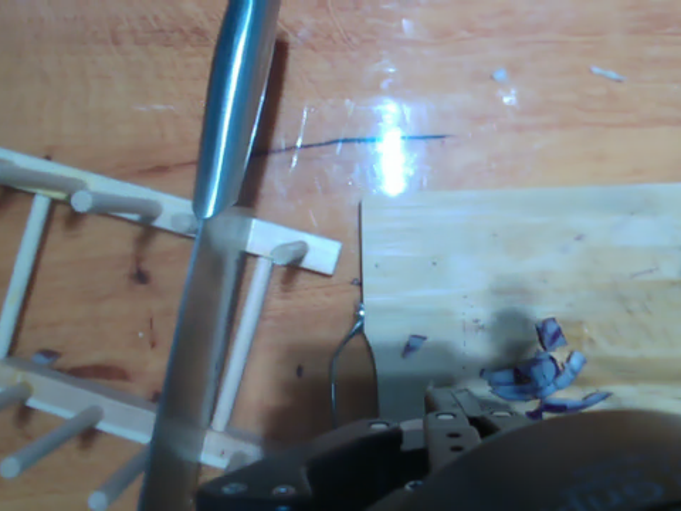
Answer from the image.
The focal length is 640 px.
A string stretched from the spot at (91, 274) to the spot at (355, 60) would measure 19.9 centimetres.
The spot at (463, 331) appears at a camera distance of 35.5 centimetres.
Straight-line distance, the spot at (109, 102) to the spot at (390, 220): 17.8 centimetres.
The distance between the lens and the spot at (24, 334) is 37.9 centimetres.
The camera sees the spot at (355, 60) at a depth of 37.4 centimetres.
The distance from the spot at (463, 331) to the spot at (268, 216) is 12.9 centimetres.
